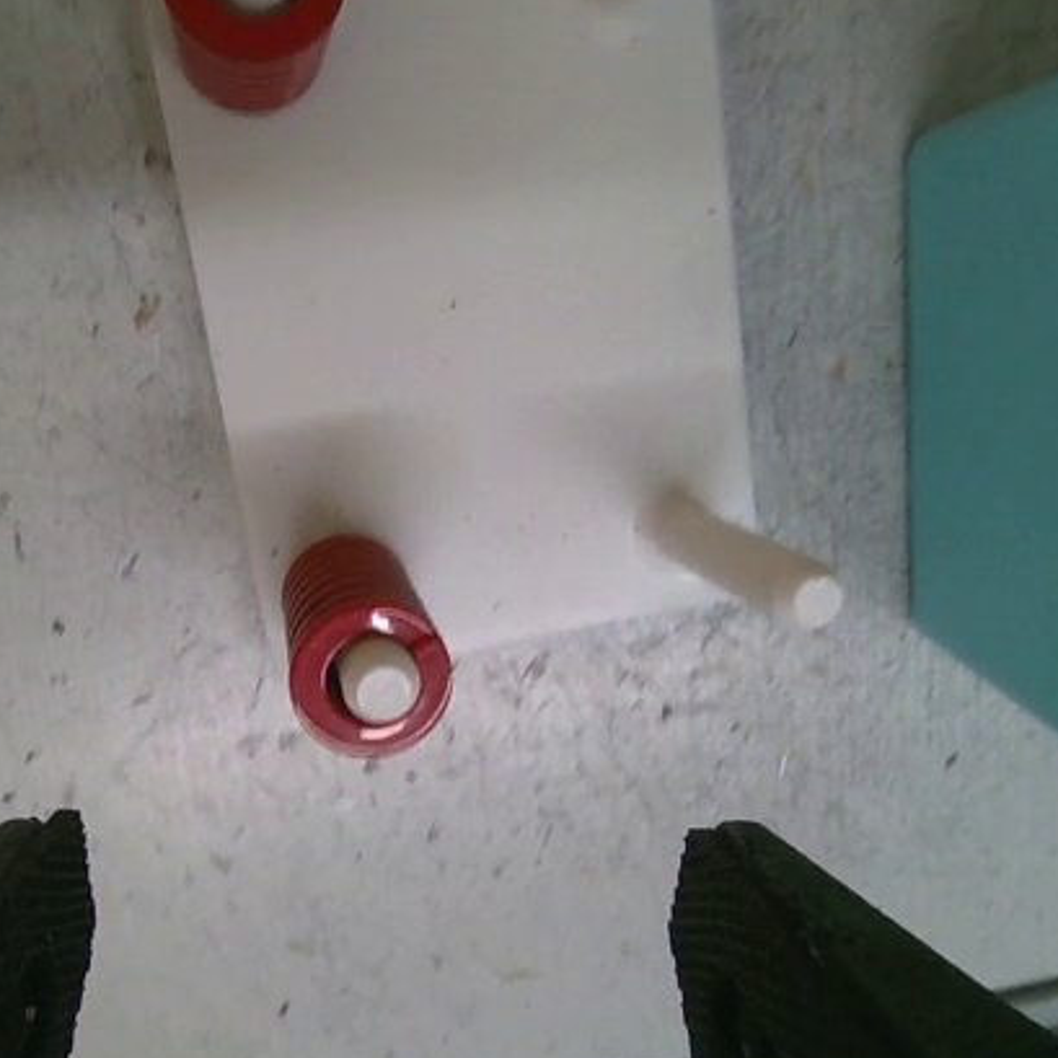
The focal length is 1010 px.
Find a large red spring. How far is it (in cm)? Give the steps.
Position in the image: (347, 596)
Edges: (291, 681), (425, 614)
Span in pixels = √((425 - 291)² + (681 - 614)²) = 150 px
Actual span ≈ 2.7 cm
Depth = focal length × actual span / span in pixels = 1010 × 2.7 / 150 = 18.2 cm
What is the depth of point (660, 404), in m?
0.234
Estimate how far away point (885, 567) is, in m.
0.267
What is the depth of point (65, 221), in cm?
22.1
